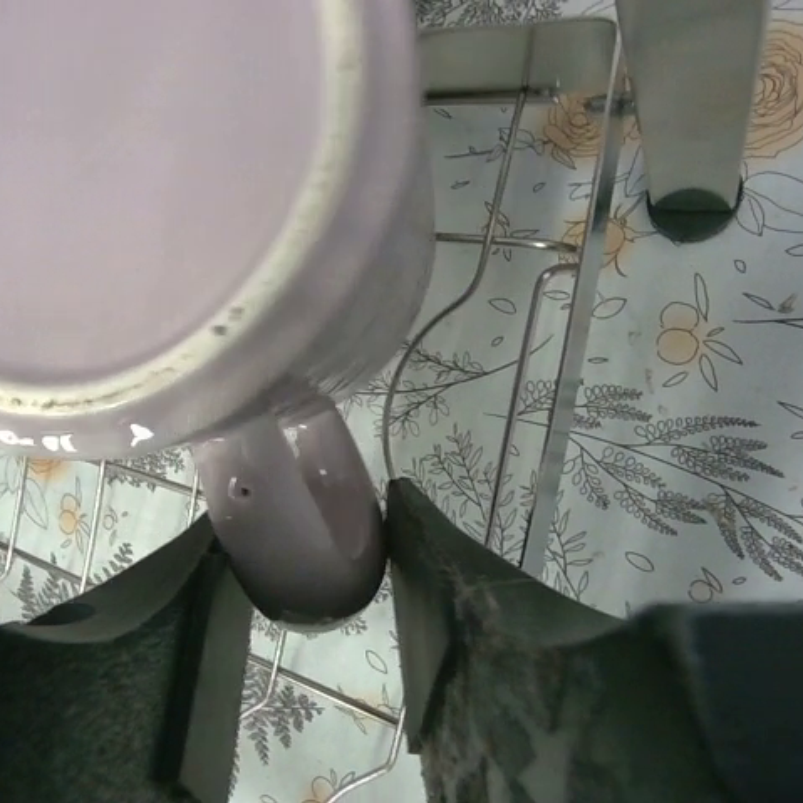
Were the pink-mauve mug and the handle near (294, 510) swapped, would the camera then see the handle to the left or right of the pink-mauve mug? Left
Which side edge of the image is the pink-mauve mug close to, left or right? Left
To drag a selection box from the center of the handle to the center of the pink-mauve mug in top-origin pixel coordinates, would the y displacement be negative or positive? Negative
